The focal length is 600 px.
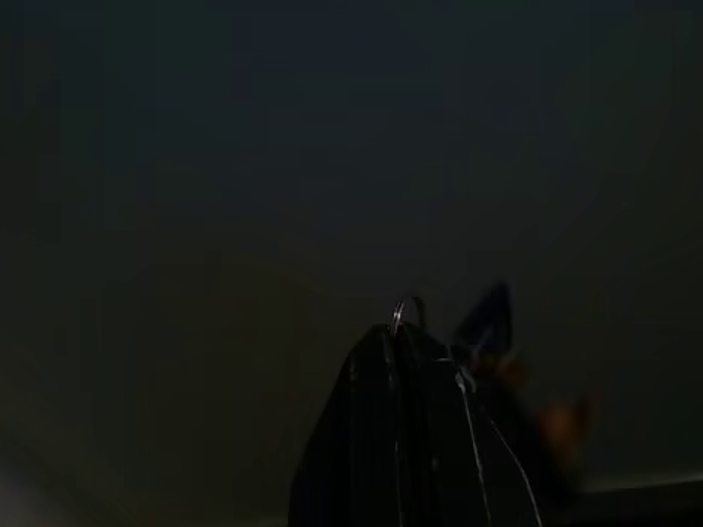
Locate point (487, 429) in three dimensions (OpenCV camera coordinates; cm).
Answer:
(1.9, 2.3, 8.2)

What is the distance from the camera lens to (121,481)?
781 mm

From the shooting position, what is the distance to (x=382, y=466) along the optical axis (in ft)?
0.24

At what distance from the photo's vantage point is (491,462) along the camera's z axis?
76mm

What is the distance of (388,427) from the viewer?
79 millimetres

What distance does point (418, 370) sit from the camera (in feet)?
0.30

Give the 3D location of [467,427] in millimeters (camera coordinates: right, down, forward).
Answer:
(16, 22, 81)

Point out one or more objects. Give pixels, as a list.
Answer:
- tag (490, 323)

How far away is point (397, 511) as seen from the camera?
0.07 meters

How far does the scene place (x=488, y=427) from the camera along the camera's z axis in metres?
0.08

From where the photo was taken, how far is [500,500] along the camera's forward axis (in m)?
0.07
